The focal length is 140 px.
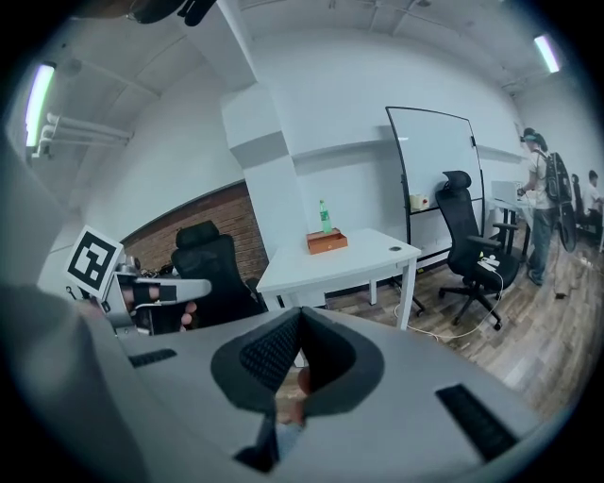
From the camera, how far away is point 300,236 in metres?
1.16

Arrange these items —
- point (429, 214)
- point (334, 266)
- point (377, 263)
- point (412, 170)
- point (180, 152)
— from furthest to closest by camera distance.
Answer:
point (429, 214) → point (180, 152) → point (412, 170) → point (334, 266) → point (377, 263)

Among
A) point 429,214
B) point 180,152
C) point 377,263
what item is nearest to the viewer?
point 377,263

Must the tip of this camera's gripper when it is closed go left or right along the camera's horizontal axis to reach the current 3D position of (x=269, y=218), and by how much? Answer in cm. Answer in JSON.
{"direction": "left", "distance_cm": 25.5}

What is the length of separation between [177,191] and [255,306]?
4.373 feet

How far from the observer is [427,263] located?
54.95 inches

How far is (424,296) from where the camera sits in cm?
108.3

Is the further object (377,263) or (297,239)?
(297,239)

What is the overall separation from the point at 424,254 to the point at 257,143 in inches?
78.66

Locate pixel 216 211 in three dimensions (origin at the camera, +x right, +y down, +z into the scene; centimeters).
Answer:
(-86.1, -28.1, 130.5)

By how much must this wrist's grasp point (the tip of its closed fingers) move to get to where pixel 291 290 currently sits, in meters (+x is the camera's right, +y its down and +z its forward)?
(-0.039, 0.170, 0.500)

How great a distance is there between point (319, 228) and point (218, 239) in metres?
0.88

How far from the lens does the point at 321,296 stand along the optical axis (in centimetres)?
129.0

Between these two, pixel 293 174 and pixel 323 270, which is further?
pixel 293 174

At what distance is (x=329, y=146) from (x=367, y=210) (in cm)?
66.6

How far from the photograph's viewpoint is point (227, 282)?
3.354 ft

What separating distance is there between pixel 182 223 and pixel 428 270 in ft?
9.75

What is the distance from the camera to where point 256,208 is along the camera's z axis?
44.02 inches

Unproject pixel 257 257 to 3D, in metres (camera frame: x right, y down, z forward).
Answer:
(-0.459, 0.182, 1.426)

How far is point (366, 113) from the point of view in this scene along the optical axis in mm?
901

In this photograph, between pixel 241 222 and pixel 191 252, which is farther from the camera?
pixel 241 222

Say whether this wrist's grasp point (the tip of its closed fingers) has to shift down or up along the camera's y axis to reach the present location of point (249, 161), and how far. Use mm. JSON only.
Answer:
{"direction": "up", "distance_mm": 656}

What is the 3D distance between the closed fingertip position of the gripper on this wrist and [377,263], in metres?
0.58

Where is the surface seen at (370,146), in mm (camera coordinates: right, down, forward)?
(632, -855, 1099)

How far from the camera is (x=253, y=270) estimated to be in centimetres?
147.0

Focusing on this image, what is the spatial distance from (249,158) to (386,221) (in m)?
1.35

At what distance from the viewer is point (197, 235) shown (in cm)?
94.5
